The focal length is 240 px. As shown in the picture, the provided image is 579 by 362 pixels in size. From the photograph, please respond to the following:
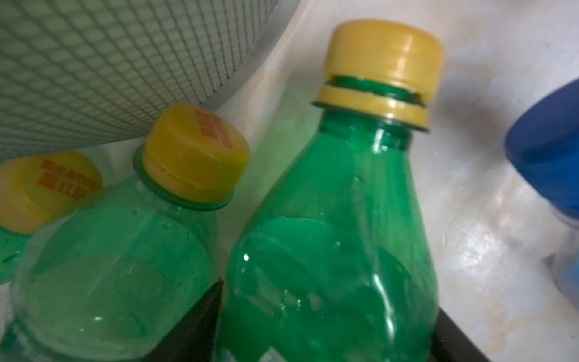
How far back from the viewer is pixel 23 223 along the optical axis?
3.77 inches

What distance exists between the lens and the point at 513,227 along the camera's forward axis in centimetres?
8.6

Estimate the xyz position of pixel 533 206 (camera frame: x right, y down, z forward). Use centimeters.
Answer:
(9.0, 0.9, 8.2)

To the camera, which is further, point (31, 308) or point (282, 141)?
point (282, 141)

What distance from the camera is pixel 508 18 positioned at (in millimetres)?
71

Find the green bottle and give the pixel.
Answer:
(333, 236)

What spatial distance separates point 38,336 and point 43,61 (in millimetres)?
64

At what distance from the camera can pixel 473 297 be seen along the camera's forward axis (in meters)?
0.10

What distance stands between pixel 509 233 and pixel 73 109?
148mm

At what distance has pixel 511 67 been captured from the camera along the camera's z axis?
0.244 feet

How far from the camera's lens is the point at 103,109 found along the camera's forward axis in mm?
76

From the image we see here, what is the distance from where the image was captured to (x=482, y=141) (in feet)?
0.27

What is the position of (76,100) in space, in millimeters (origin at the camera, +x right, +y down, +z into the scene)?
(-55, -20, 68)

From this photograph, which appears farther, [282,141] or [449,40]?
[282,141]

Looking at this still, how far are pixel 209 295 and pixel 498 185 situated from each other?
4.19 inches

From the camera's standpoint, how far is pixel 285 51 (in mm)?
98

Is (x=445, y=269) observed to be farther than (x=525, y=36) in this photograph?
Yes

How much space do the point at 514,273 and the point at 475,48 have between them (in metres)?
0.08
